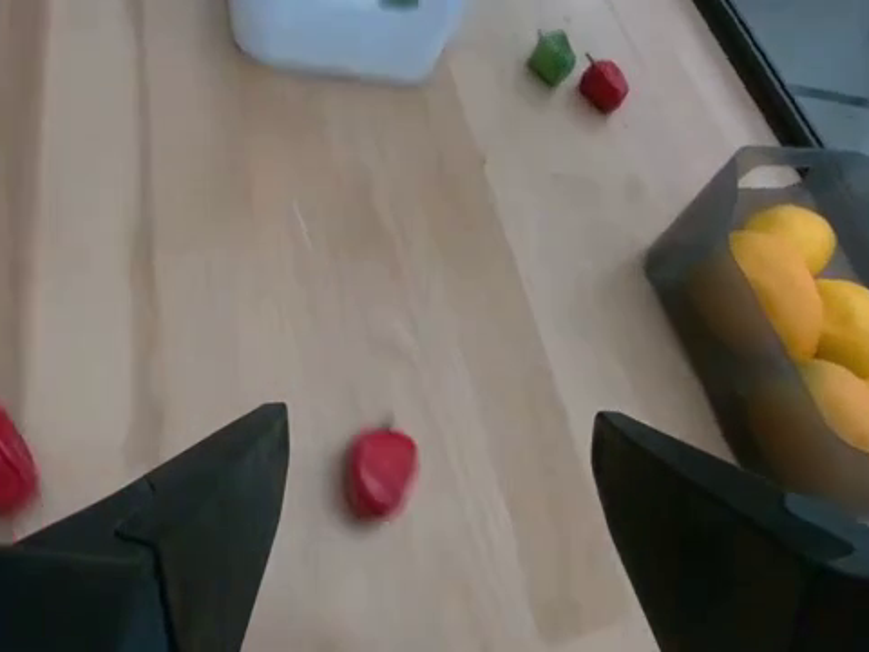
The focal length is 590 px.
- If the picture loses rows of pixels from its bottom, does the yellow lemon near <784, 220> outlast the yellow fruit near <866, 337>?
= yes
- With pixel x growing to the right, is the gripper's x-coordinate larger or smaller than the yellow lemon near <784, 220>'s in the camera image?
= smaller
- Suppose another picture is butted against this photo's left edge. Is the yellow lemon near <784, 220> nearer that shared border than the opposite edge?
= no
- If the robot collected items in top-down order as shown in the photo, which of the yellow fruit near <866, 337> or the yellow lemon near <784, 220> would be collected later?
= the yellow fruit
